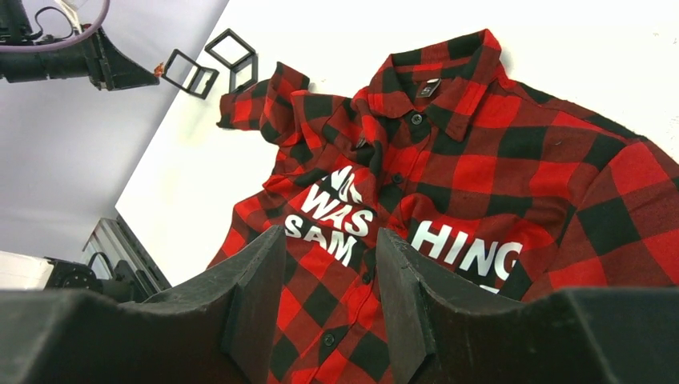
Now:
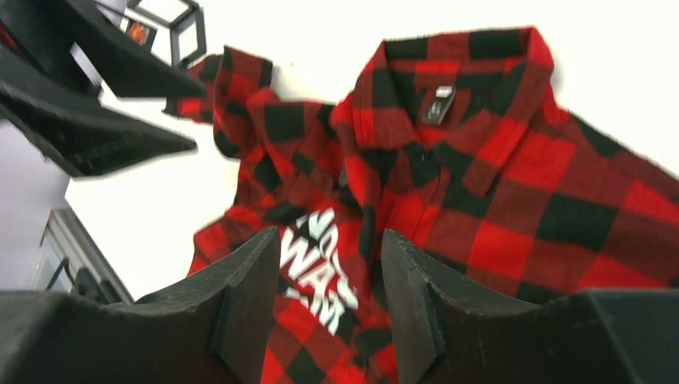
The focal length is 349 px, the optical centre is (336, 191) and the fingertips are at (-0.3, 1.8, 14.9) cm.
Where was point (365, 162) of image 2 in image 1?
[376, 120]
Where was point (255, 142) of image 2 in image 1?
[293, 128]
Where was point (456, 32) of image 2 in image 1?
[439, 43]
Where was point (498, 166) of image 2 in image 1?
[469, 116]
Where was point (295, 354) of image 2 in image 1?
[312, 290]
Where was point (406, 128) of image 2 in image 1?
[406, 103]
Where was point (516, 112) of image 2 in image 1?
[478, 78]
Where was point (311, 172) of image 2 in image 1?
[336, 138]
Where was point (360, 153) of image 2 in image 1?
[373, 116]
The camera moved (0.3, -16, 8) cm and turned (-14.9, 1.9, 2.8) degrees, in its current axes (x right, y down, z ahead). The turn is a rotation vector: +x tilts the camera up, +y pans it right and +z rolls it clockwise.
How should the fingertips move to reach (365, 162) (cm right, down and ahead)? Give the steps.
In image 1: (376, 120)
Lens distortion: small
With the camera's turn undone = (376, 120) rotated by (14.9, -1.9, -2.8) degrees = (361, 16)
Parallax in y = 16 - 162 = -146 px
Pixels from centre = 16 - 191 = -175 px
Depth = (focal length * move down - pixels from centre * move ahead) / parallax = (349 * (-16) - (-175) * 8) / (-146) = (-5584 - (-1400)) / (-146) = -4184 / (-146) = 28.7 cm
Right of the camera = (x - centre x) * depth / focal length = (365 - 336) * 28.7 / 349 = 2.4 cm
Down from the camera = (y - centre y) * depth / focal length = (162 - 191) * 28.7 / 349 = -2.4 cm
From the fingertips = (right, down, depth) - fingertips = (2.4, -2.4, 28.7) - (-0.3, 1.8, 14.9) = (2.7, -4.2, 13.8) cm
If I closed now, would that point be between the fingertips? no
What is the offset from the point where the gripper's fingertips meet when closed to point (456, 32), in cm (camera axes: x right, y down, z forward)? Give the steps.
In image 1: (439, 43)
Lens distortion: small
With the camera's turn undone = (439, 43) rotated by (14.9, -1.9, -2.8) degrees = (432, -84)
Parallax in y = -84 - 32 = -116 px
Pixels from centre = -84 - 191 = -275 px
Depth = (focal length * move down - pixels from centre * move ahead) / parallax = (349 * (-16) - (-275) * 8) / (-116) = (-5584 - (-2200)) / (-116) = -3384 / (-116) = 29.2 cm
Right of the camera ~ 10.1 cm
Down from the camera ~ -13.4 cm
From the fingertips = (right, down, depth) - fingertips = (10.1, -13.4, 29.2) - (-0.3, 1.8, 14.9) = (10.4, -15.2, 14.3) cm
If I closed now, would that point be between the fingertips? no
